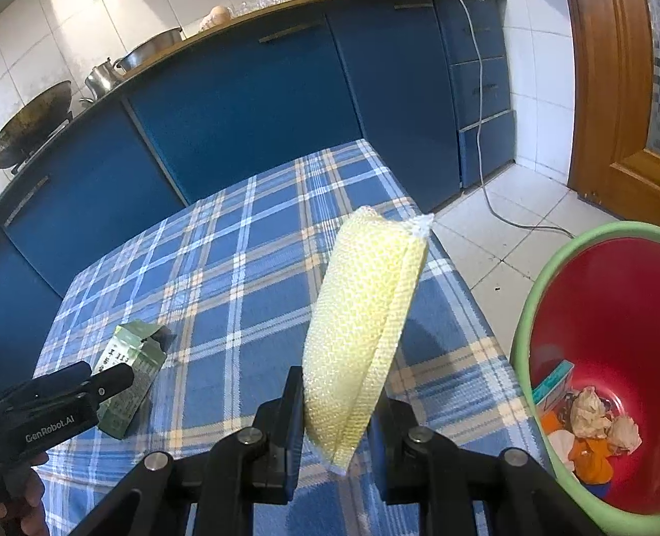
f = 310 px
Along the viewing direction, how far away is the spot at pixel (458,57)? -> About 77.0cm.
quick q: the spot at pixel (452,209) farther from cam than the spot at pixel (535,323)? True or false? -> True.
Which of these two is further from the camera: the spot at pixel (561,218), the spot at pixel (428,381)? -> The spot at pixel (561,218).
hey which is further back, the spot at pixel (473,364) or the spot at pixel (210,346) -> The spot at pixel (210,346).
